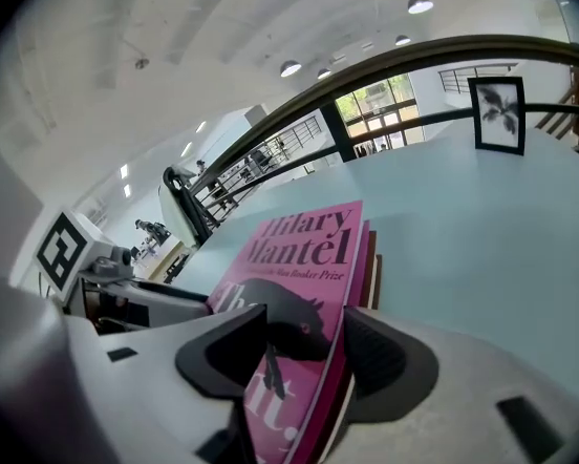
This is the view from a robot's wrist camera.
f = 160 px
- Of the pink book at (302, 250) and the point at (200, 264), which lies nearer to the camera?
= pink book at (302, 250)
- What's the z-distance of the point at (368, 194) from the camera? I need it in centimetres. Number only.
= 28.9
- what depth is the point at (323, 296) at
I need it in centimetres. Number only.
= 11.1
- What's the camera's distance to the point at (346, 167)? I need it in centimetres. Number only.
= 44.4
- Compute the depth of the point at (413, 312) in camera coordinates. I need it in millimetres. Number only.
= 117
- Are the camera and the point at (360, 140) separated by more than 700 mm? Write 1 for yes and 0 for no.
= 0
